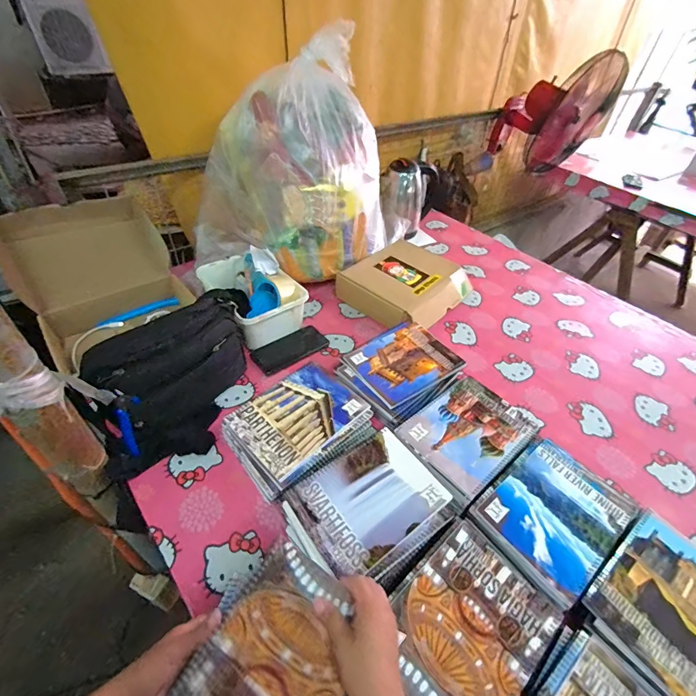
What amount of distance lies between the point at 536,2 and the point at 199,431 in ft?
6.626

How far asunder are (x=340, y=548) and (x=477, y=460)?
253mm

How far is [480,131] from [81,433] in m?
1.830

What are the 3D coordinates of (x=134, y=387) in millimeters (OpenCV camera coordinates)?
(-327, 61, 567)

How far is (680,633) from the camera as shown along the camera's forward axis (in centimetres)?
44.2

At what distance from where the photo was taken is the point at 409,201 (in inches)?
45.19

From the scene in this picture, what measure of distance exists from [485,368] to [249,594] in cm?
61.3

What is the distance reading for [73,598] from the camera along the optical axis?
48.96 inches

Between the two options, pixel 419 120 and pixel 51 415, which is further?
pixel 419 120

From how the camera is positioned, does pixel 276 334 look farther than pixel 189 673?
Yes

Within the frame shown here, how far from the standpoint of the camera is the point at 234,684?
37.4 centimetres

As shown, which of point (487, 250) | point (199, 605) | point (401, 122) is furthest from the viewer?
point (401, 122)

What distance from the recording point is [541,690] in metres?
0.404

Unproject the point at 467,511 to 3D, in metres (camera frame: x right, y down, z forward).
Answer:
(0.171, 0.234, 0.531)

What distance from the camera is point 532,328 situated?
36.32 inches

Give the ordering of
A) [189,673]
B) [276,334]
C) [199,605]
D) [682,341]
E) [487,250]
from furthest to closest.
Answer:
[487,250]
[682,341]
[276,334]
[199,605]
[189,673]

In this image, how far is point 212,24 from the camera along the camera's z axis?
1.098 m

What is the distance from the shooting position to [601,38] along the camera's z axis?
1.881 metres

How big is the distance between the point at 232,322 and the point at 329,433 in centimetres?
27.4

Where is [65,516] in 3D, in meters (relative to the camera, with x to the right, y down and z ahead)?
(-1.038, 0.622, 1.364)

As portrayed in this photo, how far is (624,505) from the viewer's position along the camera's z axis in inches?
21.50

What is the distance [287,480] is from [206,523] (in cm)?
14.0
